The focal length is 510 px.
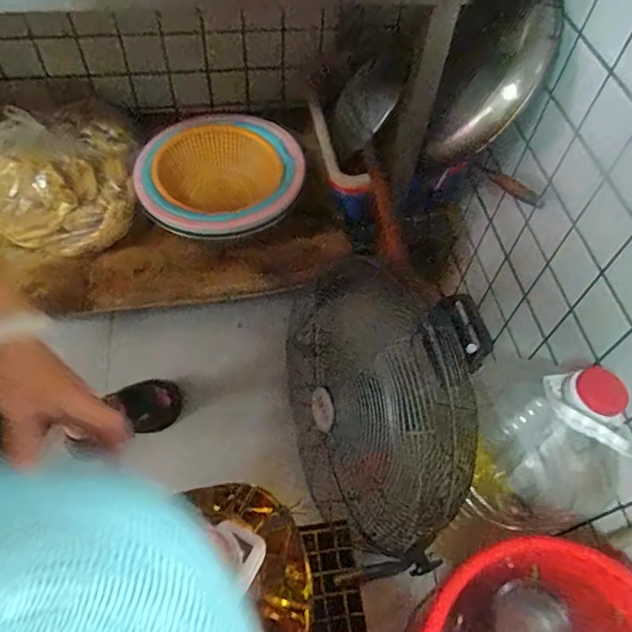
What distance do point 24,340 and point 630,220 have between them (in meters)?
0.740

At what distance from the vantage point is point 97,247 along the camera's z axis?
3.718ft

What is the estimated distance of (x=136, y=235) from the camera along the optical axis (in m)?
1.139

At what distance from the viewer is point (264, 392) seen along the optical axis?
1.192 metres

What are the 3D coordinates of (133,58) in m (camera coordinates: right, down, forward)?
(-0.464, -0.653, 1.302)

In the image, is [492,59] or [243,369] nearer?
[492,59]

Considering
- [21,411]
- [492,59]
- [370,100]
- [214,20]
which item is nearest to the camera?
[21,411]

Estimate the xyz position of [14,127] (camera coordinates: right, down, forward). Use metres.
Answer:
(-0.646, -0.406, 1.100)

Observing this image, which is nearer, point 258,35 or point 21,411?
point 21,411

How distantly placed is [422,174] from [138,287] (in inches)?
26.96

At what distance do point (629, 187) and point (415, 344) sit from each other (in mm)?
418

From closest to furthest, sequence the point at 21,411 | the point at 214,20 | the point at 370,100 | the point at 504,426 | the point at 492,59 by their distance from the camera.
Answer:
the point at 21,411, the point at 492,59, the point at 504,426, the point at 370,100, the point at 214,20

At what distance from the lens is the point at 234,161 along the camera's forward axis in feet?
4.075

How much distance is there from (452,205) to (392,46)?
1.161 ft

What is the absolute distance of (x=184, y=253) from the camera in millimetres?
1160

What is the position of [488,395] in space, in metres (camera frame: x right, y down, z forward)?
(0.354, 0.164, 1.052)

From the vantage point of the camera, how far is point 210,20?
1.220 metres

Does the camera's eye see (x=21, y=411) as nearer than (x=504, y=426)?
Yes

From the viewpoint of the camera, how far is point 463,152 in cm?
101.7

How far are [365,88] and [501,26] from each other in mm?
402

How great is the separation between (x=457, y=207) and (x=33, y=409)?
38.15 inches

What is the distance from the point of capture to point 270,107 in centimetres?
130.3

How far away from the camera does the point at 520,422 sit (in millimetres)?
949
